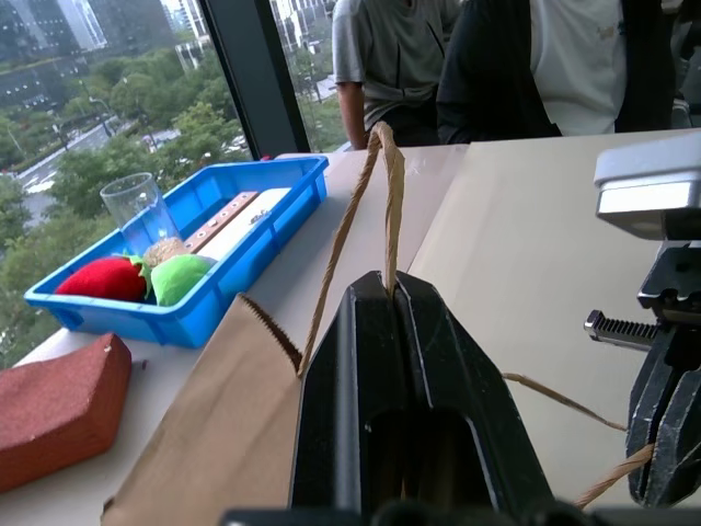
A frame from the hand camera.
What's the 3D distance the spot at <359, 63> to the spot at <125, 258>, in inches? around 34.7 in
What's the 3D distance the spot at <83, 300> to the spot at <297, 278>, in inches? around 8.5 in
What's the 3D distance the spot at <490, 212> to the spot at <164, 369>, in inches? around 15.3 in
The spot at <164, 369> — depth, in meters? around 0.408 m
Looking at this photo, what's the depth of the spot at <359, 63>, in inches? around 45.0 in
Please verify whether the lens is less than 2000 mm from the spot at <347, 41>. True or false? true
